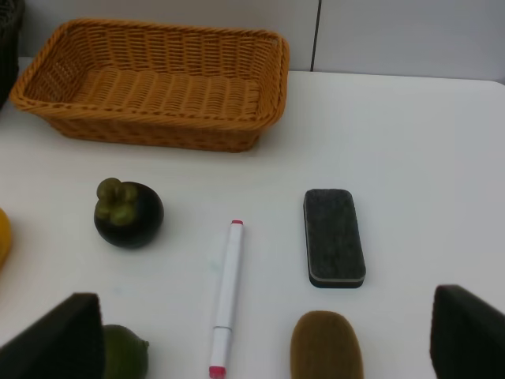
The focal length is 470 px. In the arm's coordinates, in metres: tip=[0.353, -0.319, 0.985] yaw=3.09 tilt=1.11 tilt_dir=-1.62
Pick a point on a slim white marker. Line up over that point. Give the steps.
Slim white marker: pixel (226, 294)
Where the gripper would land: below the image
Error right in the image ≈ -0.028 m
Error up in the image ≈ 0.149 m
Image right, in the arm's axes = (cos(yaw), sin(yaw)) = (cos(3.09), sin(3.09)) = (-0.999, 0.052)
Image up, in the arm's axes = (-sin(yaw), cos(yaw)) = (-0.052, -0.999)
Move = error right × image right + error up × image up = -0.028 × (-0.999, 0.052) + 0.149 × (-0.052, -0.999) = (0.020, -0.150) m
Target = tip + move = (0.353, -0.319) + (0.020, -0.150) = (0.373, -0.469) m
Length of the move = √(0.020² + (-0.150)²) = 0.151 m
Lined up before moving (within 0.02 m)? 0.151 ≥ 0.02, so no
